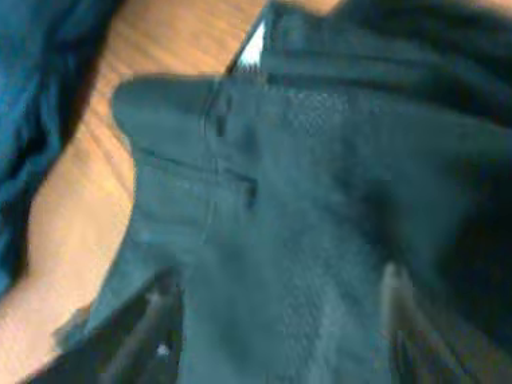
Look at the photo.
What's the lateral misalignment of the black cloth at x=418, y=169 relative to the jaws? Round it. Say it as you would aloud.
five centimetres to the right
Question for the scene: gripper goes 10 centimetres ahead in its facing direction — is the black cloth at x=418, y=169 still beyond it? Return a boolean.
false
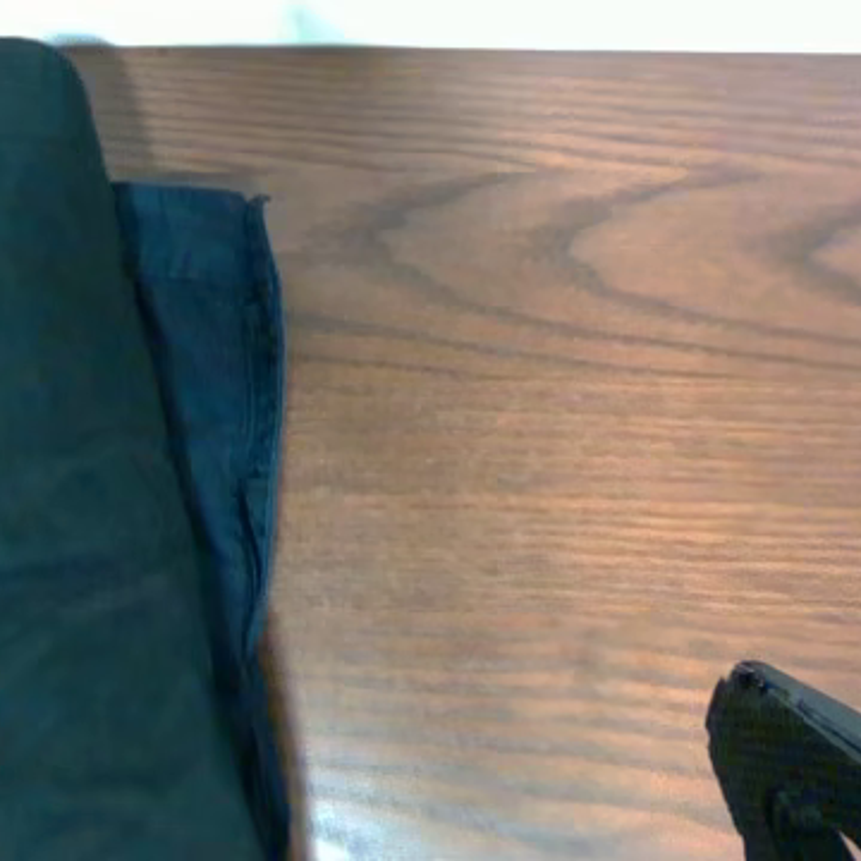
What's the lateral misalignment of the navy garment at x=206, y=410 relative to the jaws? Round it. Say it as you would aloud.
five centimetres to the left
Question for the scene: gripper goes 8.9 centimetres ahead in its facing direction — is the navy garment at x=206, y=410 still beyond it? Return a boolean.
true
